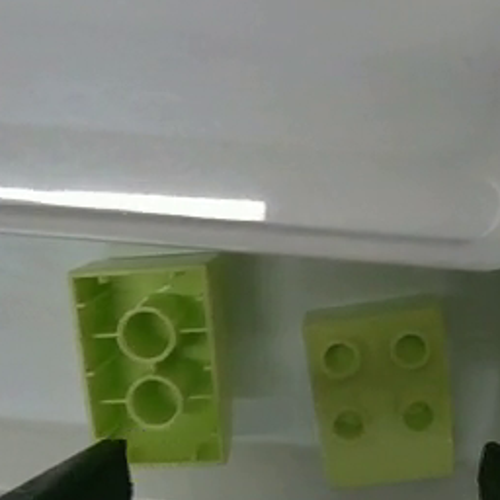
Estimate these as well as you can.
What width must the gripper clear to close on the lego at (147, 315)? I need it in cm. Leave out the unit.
3.2
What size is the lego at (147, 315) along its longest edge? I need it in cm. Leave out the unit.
4.8
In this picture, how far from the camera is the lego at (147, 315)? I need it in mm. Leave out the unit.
174
